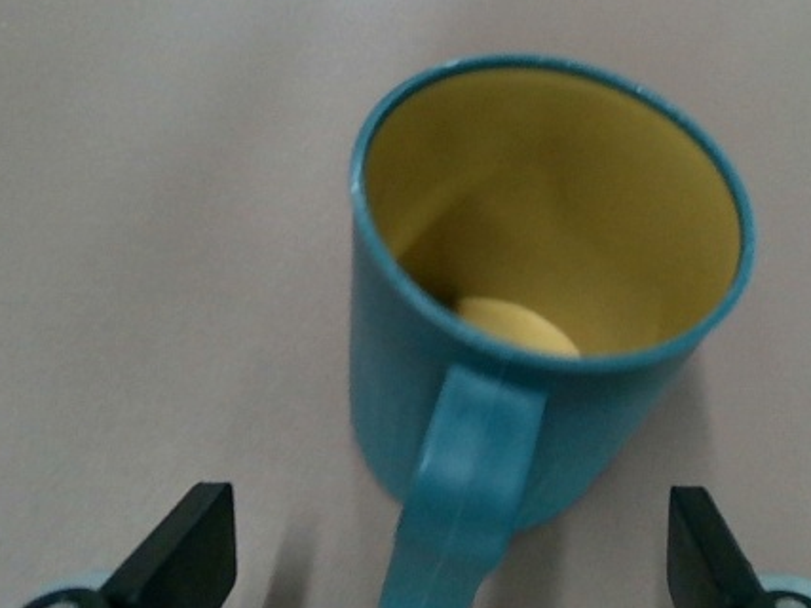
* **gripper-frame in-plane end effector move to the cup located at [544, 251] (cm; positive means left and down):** [-2.3, -4.9]
